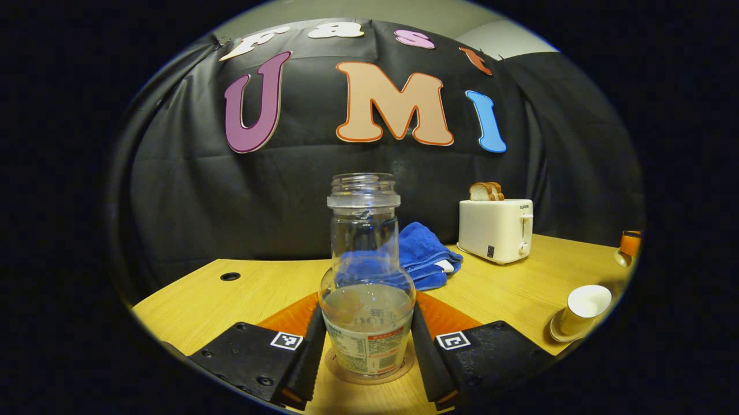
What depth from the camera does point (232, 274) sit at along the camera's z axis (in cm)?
31.7

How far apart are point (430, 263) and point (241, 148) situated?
507mm

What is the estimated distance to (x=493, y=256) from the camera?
12.78 inches

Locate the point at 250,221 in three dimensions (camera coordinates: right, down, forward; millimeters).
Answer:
(-299, 32, 399)

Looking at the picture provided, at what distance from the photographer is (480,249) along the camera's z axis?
14.84 inches

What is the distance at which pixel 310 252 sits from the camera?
0.445 m

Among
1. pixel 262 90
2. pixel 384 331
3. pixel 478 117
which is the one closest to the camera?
pixel 384 331

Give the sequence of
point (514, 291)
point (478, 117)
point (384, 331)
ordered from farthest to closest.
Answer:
point (478, 117)
point (514, 291)
point (384, 331)

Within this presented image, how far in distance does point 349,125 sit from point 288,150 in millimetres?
156

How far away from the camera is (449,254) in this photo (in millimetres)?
327

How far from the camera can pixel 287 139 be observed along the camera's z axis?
376 millimetres

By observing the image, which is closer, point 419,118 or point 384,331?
point 384,331

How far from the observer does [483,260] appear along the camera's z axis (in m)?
0.367

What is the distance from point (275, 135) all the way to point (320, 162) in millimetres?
141

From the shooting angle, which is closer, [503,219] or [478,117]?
[503,219]

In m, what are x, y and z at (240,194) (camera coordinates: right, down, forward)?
(-0.322, -0.046, 0.381)

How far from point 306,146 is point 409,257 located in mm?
356

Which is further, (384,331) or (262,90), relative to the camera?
(262,90)

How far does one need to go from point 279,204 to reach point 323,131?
0.224m

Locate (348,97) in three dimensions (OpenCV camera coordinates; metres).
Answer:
(-0.052, -0.319, 0.378)

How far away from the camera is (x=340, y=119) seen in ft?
1.273

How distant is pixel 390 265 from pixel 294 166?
0.379 m

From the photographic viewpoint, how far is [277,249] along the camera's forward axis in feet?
1.403
